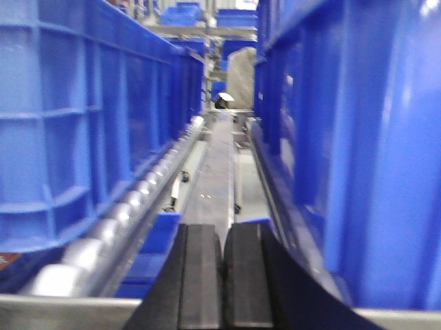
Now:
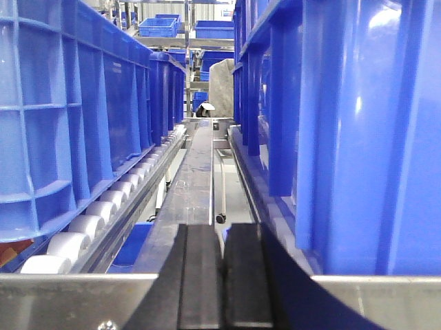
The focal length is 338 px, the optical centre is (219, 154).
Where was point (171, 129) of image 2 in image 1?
[190, 122]
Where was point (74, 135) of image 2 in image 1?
[94, 139]
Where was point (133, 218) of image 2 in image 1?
[149, 219]
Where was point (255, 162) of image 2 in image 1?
[277, 162]
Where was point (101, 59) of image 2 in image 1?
[122, 58]
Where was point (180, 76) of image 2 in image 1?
[200, 69]
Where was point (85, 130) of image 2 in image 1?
[105, 132]
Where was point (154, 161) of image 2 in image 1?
[172, 158]
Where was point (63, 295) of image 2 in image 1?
[80, 316]
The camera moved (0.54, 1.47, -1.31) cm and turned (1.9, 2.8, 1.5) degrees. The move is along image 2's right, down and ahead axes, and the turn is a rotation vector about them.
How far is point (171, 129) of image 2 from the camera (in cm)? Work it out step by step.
Same point in image 1: (190, 122)
Lens distortion: small
Corrected for the turn = (190, 122) rotated by (-1.9, -2.8, -1.5) degrees = (173, 134)
Disparity in y = 134 - 129 = 5 px, too small to triangulate
Depth by eye: about 87.0 cm
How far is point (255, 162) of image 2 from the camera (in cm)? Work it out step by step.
Same point in image 1: (277, 162)
Lens distortion: small
Corrected for the turn = (277, 162) rotated by (-1.9, -2.8, -1.5) degrees = (261, 172)
Disparity in y = 172 - 162 = 10 px
Pixels from centre = 172 - 154 = 18 px
Depth = (focal length * move down - pixels from centre * move ahead) / disparity = (338 * 1.47 - 18 * (-1.31)) / 10 = (496.86 - (-23.58)) / 10 = 520.44 / 10 = 52.0 cm
